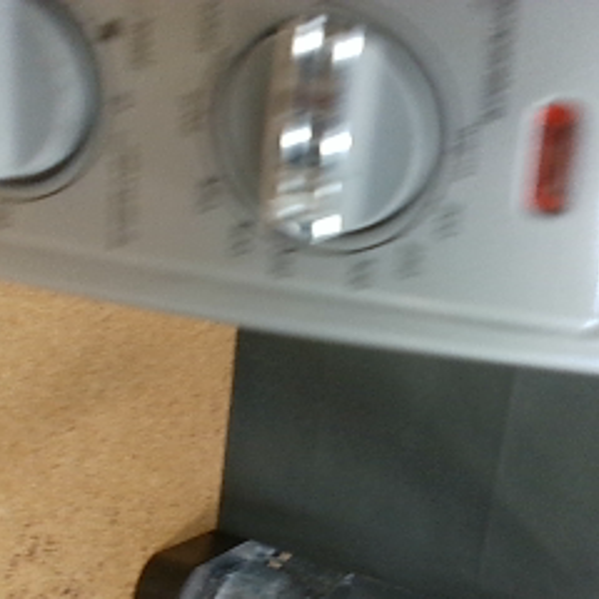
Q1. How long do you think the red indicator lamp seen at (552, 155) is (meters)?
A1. 0.018 metres.

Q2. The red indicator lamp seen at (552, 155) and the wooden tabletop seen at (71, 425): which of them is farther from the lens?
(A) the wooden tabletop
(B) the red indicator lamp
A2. A

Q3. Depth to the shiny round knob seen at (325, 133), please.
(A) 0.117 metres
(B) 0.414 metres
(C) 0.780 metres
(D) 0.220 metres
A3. A

